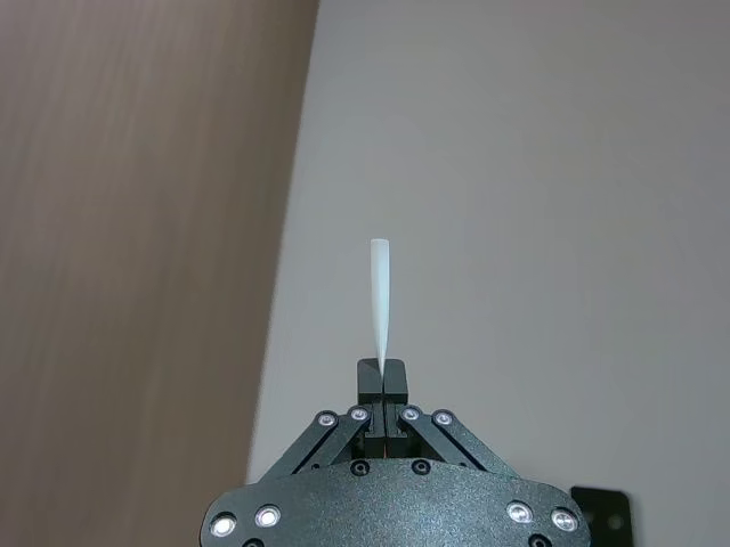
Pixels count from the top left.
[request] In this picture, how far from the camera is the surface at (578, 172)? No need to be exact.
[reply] 0.64 meters.
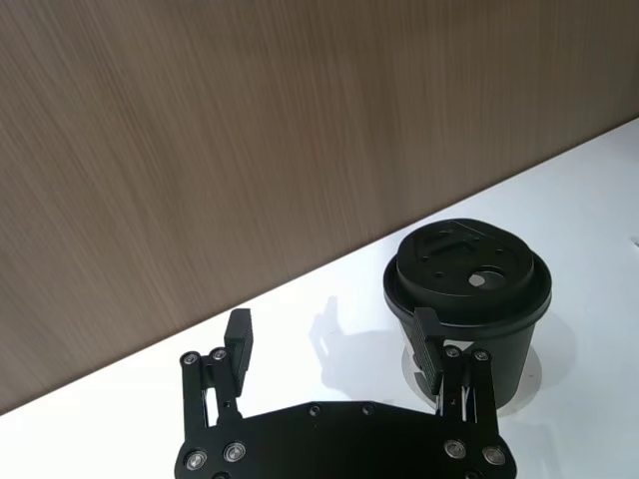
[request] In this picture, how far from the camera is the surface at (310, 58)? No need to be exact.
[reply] 0.34 meters.
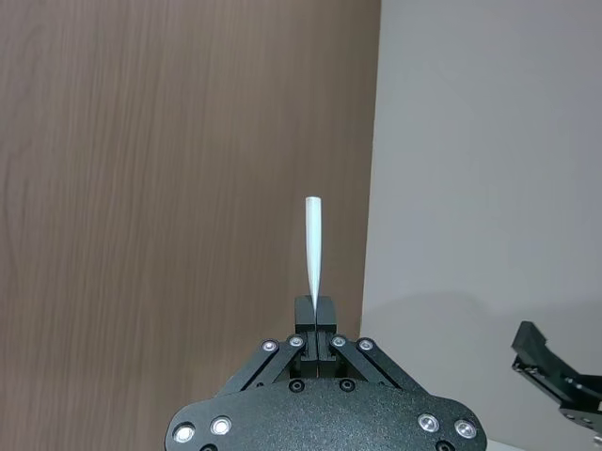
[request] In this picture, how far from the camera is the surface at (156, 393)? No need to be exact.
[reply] 0.35 meters.
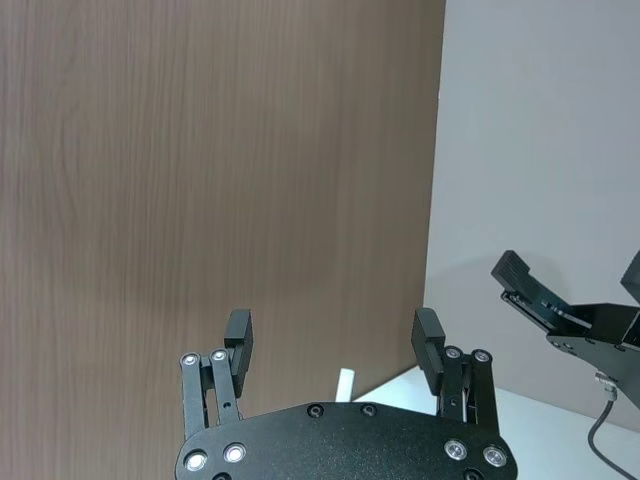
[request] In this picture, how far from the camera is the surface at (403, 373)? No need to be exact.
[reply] 0.80 meters.
